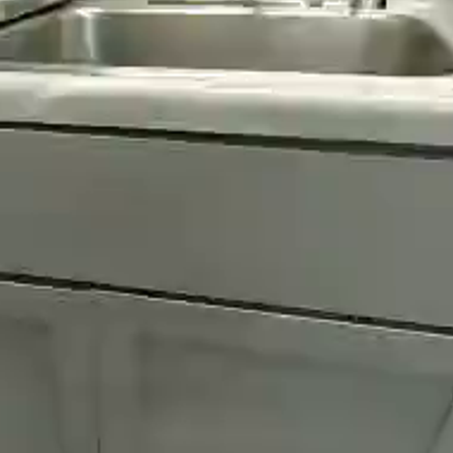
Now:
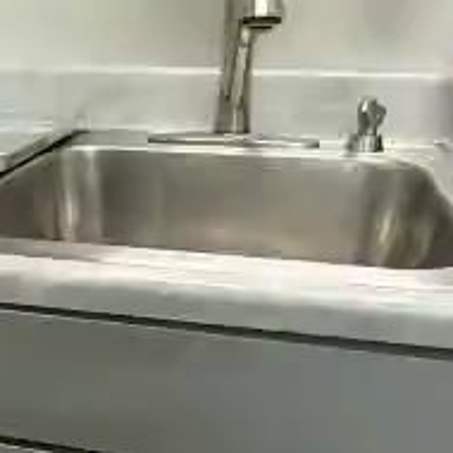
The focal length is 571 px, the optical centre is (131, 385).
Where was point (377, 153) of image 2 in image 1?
[381, 10]
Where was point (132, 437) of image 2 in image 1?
[133, 266]
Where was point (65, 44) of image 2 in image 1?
out of view
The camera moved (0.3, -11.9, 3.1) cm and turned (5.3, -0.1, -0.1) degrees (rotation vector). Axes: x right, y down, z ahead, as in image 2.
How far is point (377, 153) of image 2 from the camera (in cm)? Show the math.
Same point in image 1: (381, 10)
Lens distortion: too large to triangulate
Depth by eye: about 79.6 cm
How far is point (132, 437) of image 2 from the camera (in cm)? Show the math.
Same point in image 1: (133, 266)
Lens distortion: small
With the camera's turn undone = (133, 266) rotated by (-5.3, 0.1, 0.1) degrees = (134, 320)
Disparity in y = 320 - 437 = -117 px
Pixels from centre = 320 - 385 = -65 px
Depth = (focal length * move down - pixels from centre * move ahead) / disparity = (571 * (-11.9) - (-65) * 3.1) / (-117) = (-6794.9 - (-201.5)) / (-117) = -6593.4 / (-117) = 56.4 cm
